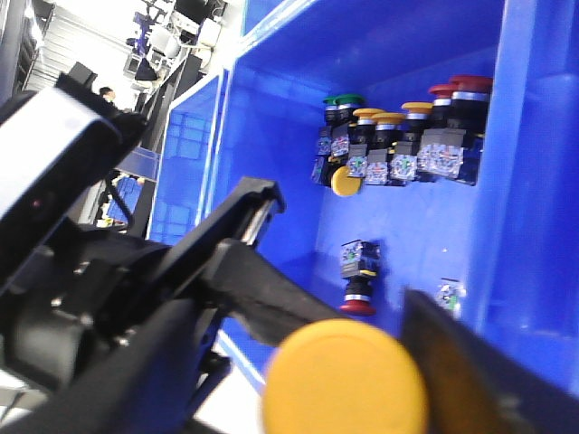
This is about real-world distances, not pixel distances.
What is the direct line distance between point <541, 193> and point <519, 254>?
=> 0.027 m.
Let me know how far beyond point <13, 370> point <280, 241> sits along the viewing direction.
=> 0.433 m.
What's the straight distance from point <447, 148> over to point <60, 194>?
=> 0.304 m.
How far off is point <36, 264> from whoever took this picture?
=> 0.176 m.
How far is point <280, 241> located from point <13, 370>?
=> 0.443 m.
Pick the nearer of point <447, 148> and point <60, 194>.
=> Point <60, 194>.
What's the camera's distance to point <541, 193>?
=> 0.185 m.
